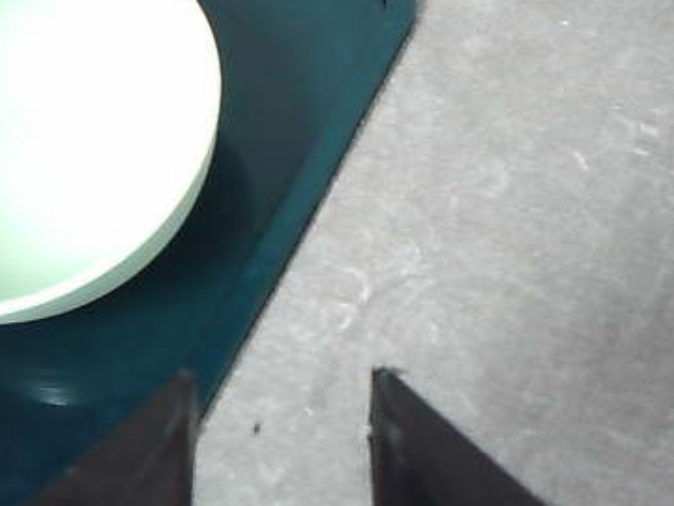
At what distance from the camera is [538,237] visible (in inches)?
11.57

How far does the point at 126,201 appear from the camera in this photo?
29.0cm

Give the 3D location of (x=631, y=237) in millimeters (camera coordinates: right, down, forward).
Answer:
(99, -6, 294)

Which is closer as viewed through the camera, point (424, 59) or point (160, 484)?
point (160, 484)

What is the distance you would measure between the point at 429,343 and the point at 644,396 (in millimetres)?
67

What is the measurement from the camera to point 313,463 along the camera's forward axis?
0.27 metres

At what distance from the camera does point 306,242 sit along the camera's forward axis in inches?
11.58

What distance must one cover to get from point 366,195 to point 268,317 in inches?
2.19

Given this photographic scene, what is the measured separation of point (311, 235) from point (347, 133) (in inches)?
1.53

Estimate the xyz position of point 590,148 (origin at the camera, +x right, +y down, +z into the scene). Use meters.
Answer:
(0.089, -0.037, 0.305)

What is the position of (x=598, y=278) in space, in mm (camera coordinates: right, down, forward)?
(86, 8, 289)

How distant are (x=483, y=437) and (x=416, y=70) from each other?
5.30 inches

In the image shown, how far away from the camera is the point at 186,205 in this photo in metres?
0.24

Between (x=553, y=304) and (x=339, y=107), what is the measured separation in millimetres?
100

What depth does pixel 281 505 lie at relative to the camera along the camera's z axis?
26.5cm

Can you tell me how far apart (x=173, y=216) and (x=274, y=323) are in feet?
0.21

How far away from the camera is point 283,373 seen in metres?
0.28

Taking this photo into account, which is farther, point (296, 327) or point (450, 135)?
point (450, 135)

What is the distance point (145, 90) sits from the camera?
0.29 metres

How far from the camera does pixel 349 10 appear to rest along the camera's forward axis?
1.055ft

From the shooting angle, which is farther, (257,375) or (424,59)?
(424,59)

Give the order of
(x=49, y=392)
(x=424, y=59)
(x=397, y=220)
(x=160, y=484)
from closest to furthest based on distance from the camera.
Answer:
1. (x=160, y=484)
2. (x=49, y=392)
3. (x=397, y=220)
4. (x=424, y=59)

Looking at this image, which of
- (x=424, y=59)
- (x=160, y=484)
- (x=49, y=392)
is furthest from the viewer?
(x=424, y=59)
